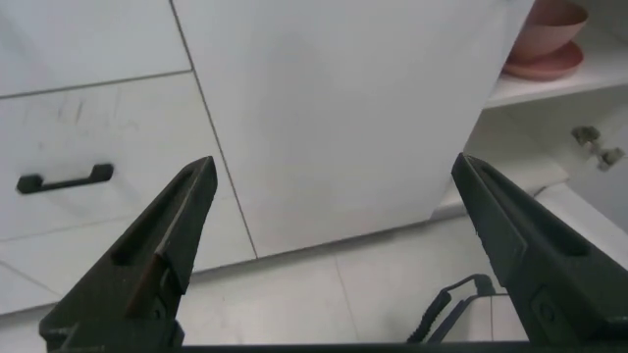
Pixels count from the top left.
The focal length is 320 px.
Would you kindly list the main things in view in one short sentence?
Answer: There are white cabinet fronts with a black handle, a pink bowl and plate on a shelf, a pale floor, dark straps and two black gripper fingers.
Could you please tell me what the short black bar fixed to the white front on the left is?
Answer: A drawer handle
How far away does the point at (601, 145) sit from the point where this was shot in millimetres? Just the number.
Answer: 673
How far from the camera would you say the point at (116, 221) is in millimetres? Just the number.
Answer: 472
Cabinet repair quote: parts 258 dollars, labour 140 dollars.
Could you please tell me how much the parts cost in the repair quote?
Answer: 258 dollars
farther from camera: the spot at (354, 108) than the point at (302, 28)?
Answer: Yep.
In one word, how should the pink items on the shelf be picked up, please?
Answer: Gently
